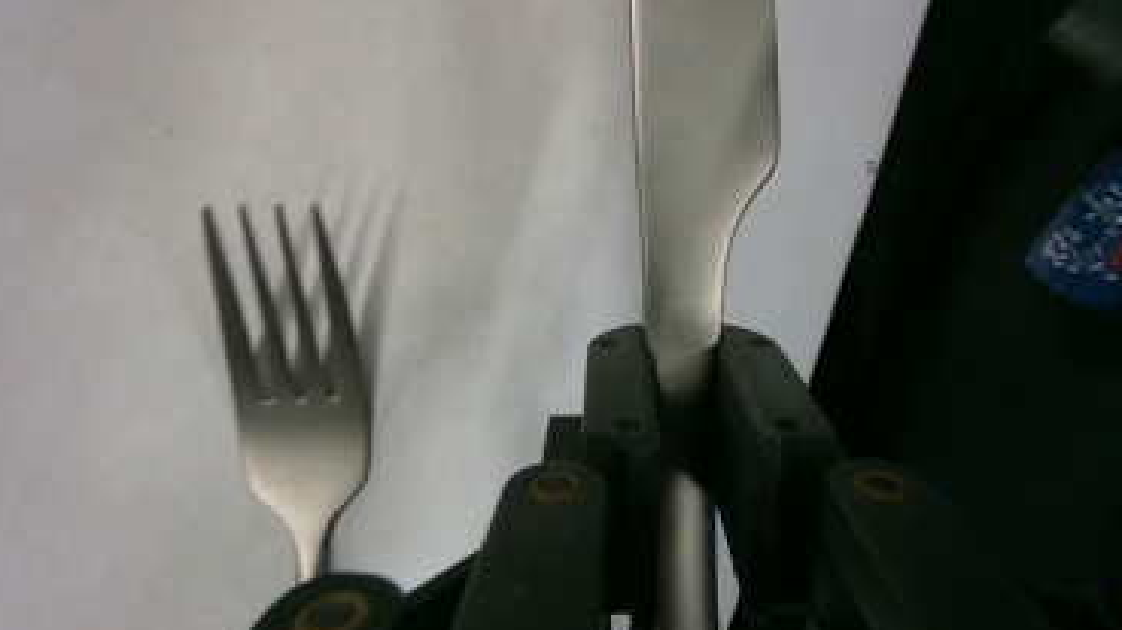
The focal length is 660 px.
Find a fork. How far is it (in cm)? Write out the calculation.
Location: (302, 409)
Opposite edges: (235, 398), (358, 378)
Apparent span = sqrt((358 - 235)^2 + (398 - 378)^2) = 125 px
Physical span: about 2.3 cm
Distance from the camera = focal length * physical span / apparent span = 660 * 2.3 / 125 = 12.1 cm
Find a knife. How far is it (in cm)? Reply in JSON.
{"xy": [706, 80], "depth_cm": 8.1}
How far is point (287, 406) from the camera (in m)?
0.128
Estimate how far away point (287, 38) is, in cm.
12.7
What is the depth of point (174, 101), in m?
0.123
